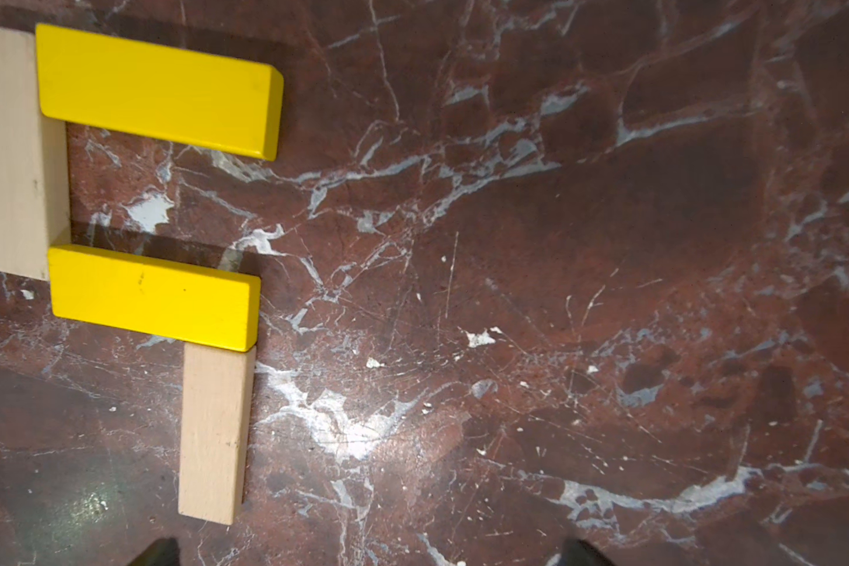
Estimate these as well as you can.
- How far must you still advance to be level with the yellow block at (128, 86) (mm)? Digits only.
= 108
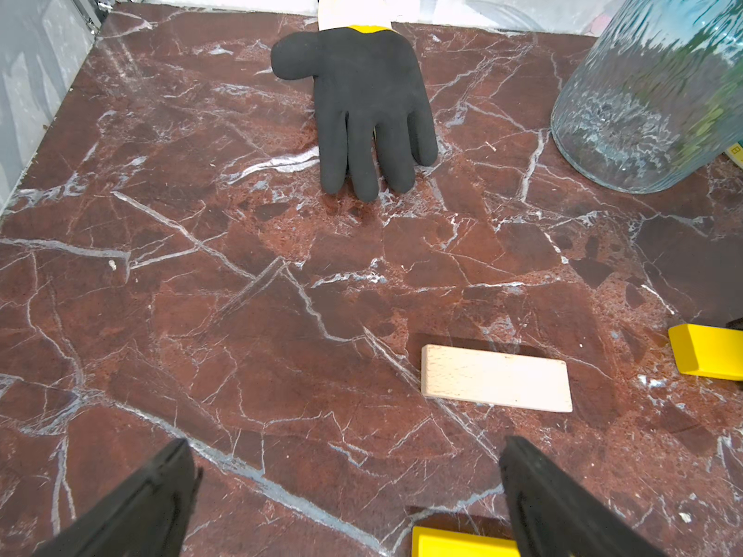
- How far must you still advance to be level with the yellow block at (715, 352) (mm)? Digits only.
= 99
